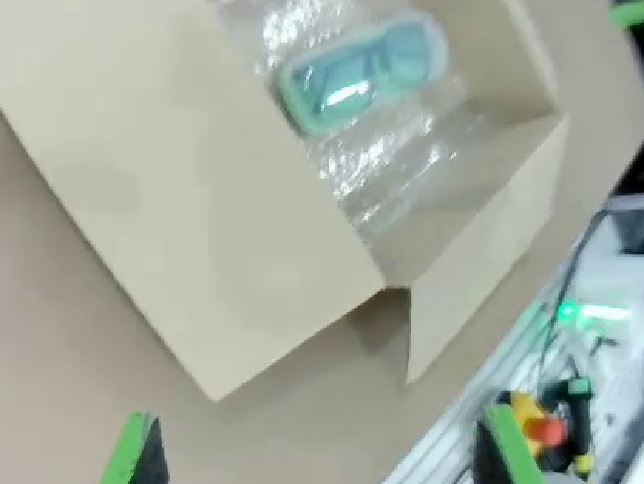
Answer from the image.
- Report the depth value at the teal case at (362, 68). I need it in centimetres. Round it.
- The camera sees the teal case at (362, 68) at a depth of 42 centimetres.
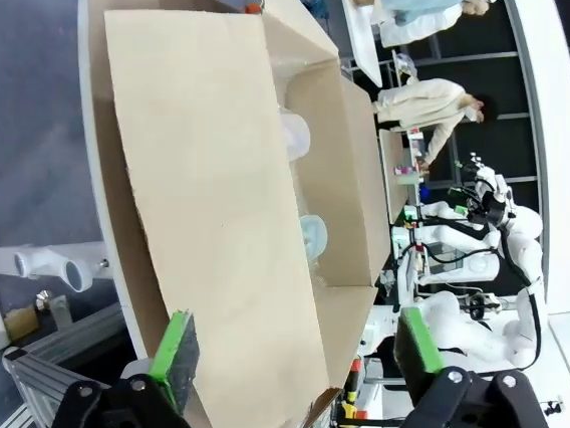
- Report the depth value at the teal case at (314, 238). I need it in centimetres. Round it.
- The camera sees the teal case at (314, 238) at a depth of 49 centimetres.
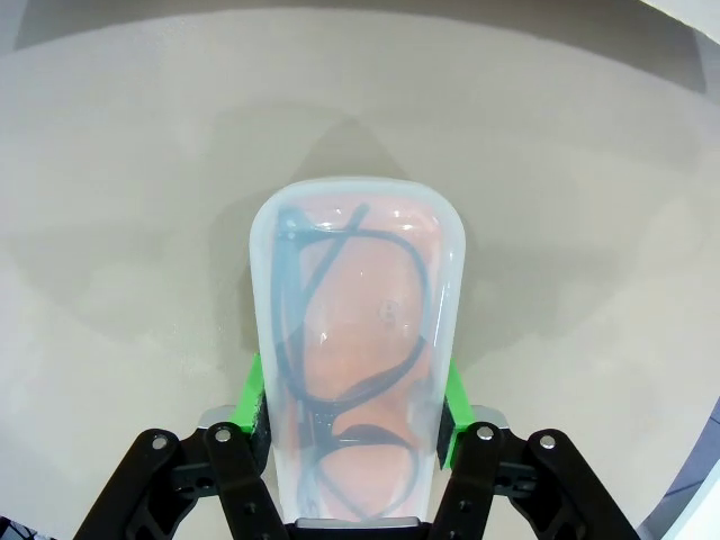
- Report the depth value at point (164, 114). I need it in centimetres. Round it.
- The camera sees point (164, 114) at a depth of 12 centimetres.
